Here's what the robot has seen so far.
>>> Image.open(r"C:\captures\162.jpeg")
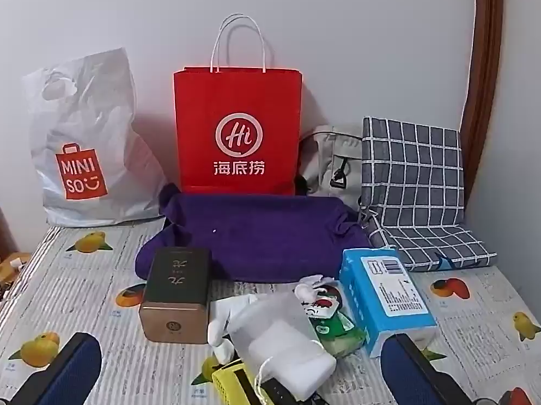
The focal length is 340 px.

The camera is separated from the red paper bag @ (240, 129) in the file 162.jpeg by 58.4 centimetres.
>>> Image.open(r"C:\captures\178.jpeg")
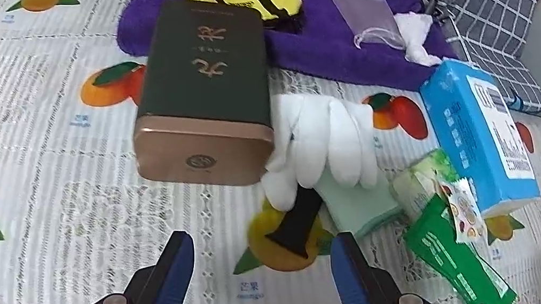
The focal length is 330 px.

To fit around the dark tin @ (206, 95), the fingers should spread 7.5 centimetres.
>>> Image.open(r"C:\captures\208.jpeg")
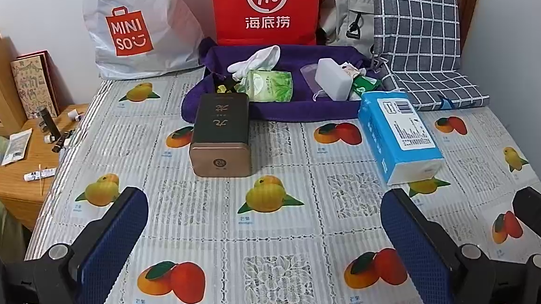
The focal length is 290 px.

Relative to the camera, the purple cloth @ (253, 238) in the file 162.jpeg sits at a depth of 58.9 centimetres.
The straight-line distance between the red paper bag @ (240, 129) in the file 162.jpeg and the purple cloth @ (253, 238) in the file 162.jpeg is 19.9 centimetres.
